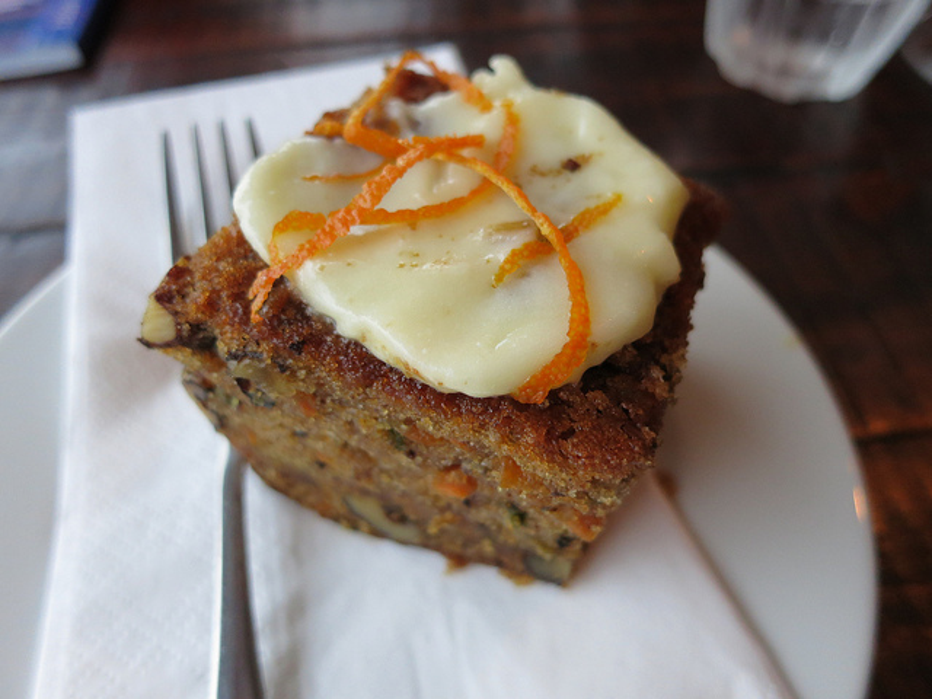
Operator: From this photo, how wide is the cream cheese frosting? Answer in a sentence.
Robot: A gripper closing on the cream cheese frosting needs an opening of about 0.055 m.
